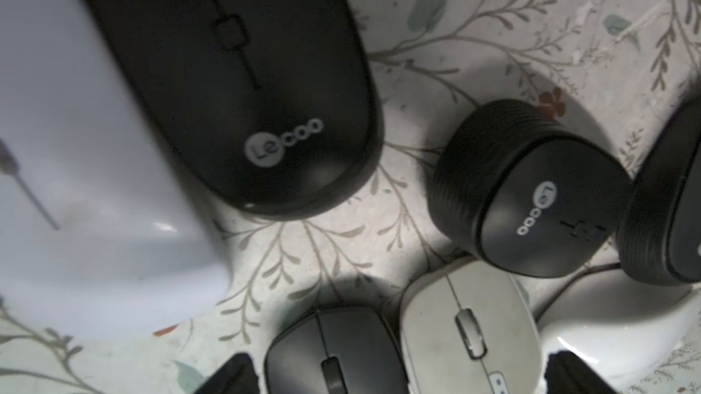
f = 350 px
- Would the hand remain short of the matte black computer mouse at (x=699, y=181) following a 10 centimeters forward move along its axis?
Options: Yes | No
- No
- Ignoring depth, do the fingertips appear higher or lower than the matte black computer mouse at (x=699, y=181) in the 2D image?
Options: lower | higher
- lower
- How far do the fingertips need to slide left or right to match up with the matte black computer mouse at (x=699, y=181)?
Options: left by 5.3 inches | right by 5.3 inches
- right by 5.3 inches
